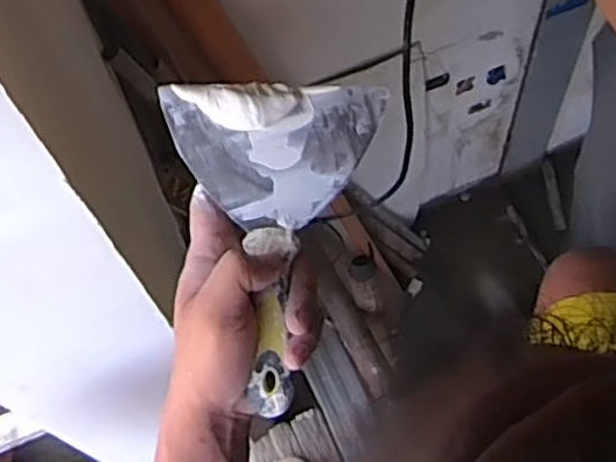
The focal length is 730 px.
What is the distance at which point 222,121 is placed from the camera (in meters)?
0.462

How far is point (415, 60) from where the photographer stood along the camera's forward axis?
2.388m

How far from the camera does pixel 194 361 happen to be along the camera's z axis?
0.423 m

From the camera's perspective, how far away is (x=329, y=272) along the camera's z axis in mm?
1257

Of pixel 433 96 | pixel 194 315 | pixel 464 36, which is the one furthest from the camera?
pixel 433 96

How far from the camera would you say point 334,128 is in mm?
463

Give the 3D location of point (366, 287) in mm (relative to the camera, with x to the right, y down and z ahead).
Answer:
(98, 94, 1210)

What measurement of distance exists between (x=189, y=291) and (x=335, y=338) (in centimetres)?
85.9

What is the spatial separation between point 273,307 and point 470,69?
2413 millimetres

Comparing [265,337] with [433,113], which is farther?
[433,113]

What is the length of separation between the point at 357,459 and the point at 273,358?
0.861 metres

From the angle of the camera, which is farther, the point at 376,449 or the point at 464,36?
the point at 464,36

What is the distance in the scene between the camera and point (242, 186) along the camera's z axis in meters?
0.461

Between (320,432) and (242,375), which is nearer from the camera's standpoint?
(242,375)

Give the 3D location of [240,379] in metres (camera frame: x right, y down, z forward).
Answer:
(-0.039, 0.087, 0.432)

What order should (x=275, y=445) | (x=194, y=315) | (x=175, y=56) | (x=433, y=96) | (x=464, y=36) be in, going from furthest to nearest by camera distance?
(x=433, y=96)
(x=464, y=36)
(x=175, y=56)
(x=275, y=445)
(x=194, y=315)

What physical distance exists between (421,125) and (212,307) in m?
2.488

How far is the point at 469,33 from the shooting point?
2479 mm

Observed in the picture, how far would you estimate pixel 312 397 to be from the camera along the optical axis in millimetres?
1254

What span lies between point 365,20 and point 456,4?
0.674m

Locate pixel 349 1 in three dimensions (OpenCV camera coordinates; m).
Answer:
(0.101, -0.557, 1.776)

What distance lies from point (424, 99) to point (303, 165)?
226.7cm

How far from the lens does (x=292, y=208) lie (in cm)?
45.7
